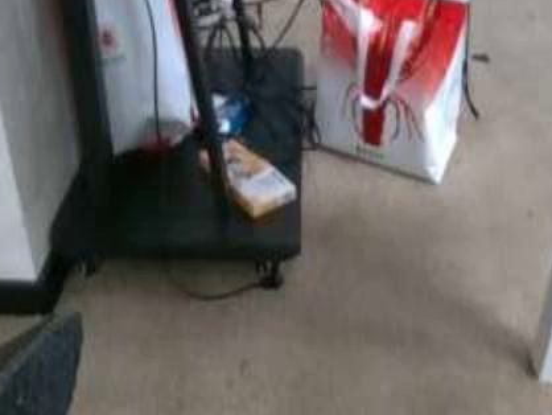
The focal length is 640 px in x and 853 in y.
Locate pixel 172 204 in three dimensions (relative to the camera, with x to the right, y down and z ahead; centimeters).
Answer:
(-17.8, -0.1, 110.5)

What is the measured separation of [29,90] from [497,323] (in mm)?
773

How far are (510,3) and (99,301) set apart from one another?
1.616 meters

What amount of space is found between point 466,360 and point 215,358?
14.97 inches

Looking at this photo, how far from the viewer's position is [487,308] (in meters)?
1.040

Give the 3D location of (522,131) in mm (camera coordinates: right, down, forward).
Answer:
(566, -127, 1483)

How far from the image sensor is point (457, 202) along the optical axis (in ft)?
4.164

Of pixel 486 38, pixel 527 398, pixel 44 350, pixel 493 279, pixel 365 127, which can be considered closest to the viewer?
pixel 44 350

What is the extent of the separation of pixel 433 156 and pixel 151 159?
55.8 centimetres

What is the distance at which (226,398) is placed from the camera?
89.5 centimetres

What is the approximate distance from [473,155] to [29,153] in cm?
90.3

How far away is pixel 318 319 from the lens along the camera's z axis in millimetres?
1016

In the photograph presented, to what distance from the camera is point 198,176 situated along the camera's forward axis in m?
1.166

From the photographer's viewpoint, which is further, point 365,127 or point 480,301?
point 365,127

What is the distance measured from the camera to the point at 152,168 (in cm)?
118.4

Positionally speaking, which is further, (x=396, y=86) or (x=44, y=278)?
(x=396, y=86)

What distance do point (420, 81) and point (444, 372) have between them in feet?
1.545

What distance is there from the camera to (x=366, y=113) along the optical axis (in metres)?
1.302

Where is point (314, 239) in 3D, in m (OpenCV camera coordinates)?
(0.070, 0.048, 1.167)

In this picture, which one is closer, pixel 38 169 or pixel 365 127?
pixel 38 169

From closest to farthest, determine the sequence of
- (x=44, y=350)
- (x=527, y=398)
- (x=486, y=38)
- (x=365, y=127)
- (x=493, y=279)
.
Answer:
(x=44, y=350), (x=527, y=398), (x=493, y=279), (x=365, y=127), (x=486, y=38)

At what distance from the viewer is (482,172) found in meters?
1.354

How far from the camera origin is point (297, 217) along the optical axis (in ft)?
3.560
